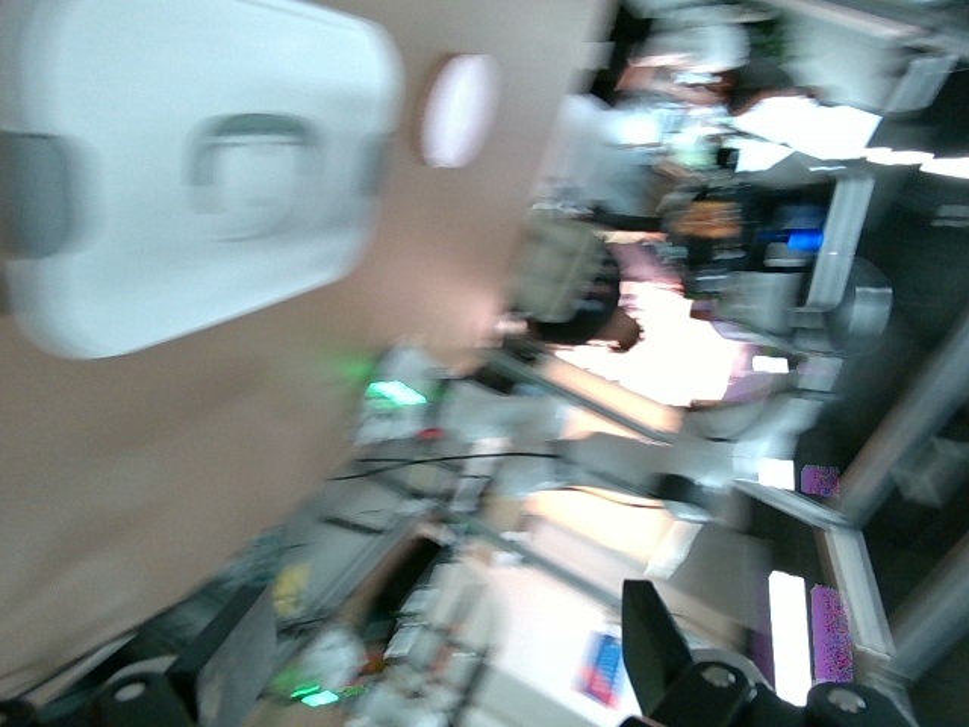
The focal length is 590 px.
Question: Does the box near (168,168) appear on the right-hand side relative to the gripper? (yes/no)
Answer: No.

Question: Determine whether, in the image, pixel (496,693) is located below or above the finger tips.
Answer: Below.

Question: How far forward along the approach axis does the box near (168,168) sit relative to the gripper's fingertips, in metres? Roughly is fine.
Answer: 0.22

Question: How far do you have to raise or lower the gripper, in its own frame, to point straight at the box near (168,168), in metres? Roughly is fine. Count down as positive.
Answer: -0.17

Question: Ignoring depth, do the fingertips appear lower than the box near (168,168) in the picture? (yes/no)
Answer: Yes.

